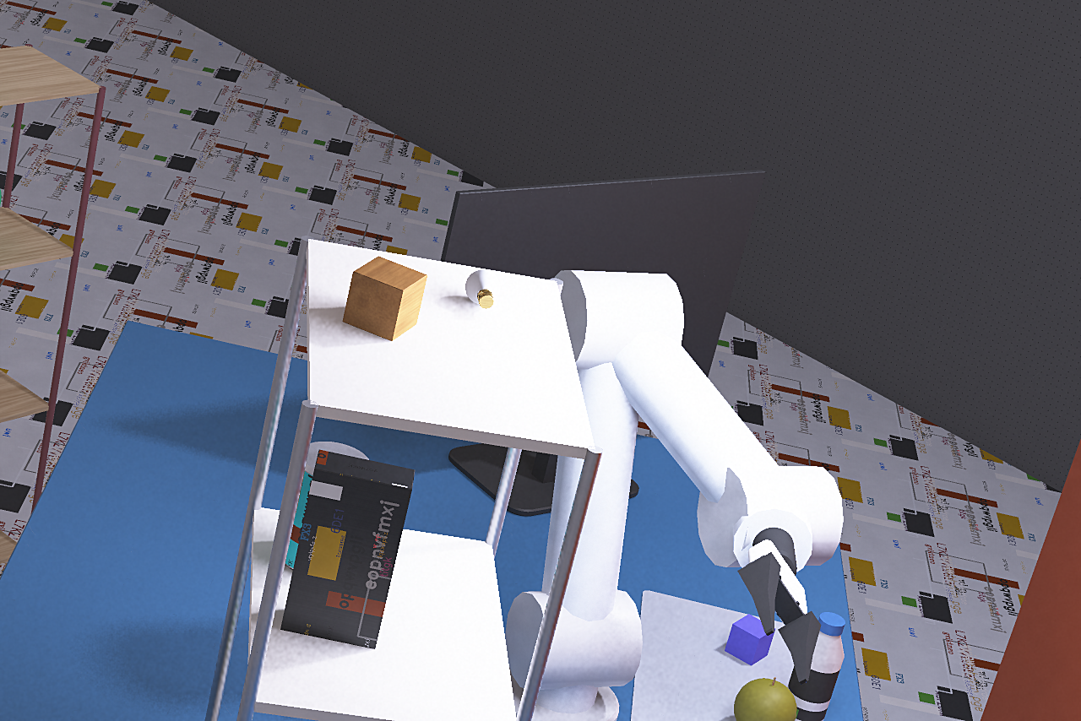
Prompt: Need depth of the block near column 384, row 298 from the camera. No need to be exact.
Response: The depth of the block near column 384, row 298 is 2.1 meters.

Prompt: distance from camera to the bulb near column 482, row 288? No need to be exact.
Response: The picture puts the bulb near column 482, row 288 at a depth of 2.2 meters.

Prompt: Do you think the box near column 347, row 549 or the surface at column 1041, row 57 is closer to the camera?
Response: Of the box near column 347, row 549 and the surface at column 1041, row 57, the shallower in depth is the box near column 347, row 549.

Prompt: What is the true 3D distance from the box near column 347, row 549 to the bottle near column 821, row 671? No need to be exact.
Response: The segment joining the box near column 347, row 549 and the bottle near column 821, row 671 has a length of 0.8 meters.

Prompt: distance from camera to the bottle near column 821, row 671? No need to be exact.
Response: Looking through the camera, the bottle near column 821, row 671 is about 2.8 meters away.

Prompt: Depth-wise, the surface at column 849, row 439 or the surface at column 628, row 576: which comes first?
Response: In this photo, of the surface at column 849, row 439 and the surface at column 628, row 576, the one closer to the camera is the surface at column 628, row 576.

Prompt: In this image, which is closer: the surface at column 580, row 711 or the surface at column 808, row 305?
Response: Looking at the surface at column 580, row 711 and the surface at column 808, row 305, what sits nearer the lens is the surface at column 580, row 711.

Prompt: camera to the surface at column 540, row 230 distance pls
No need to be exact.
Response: The surface at column 540, row 230 has a depth from the camera of 3.0 meters.

